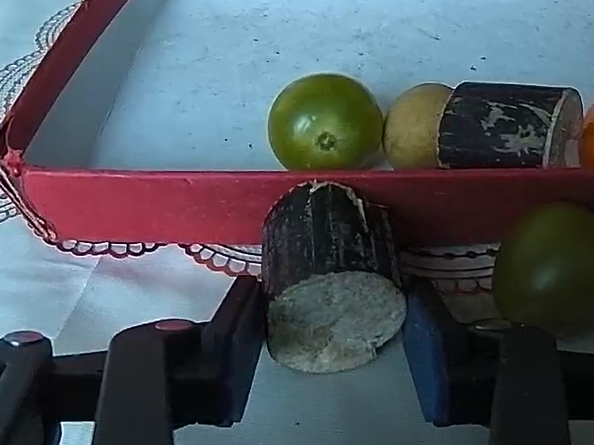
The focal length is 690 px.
(1) relative to the red tray at <477, 193>, is the green fruit at <559, 266> down or up in the photo
Solution: down
(2) Direction check: does moving the red tray at <477, 193> to the dark sugarcane chunk at <333, 284> mean going left or right in the image?
Solution: left
(3) On screen, is the dark sugarcane chunk at <333, 284> positioned down or up compared with the red tray at <477, 193>?
Solution: down
(4) Is the dark sugarcane chunk at <333, 284> less than 17 mm wide? Answer yes or no.
Solution: No
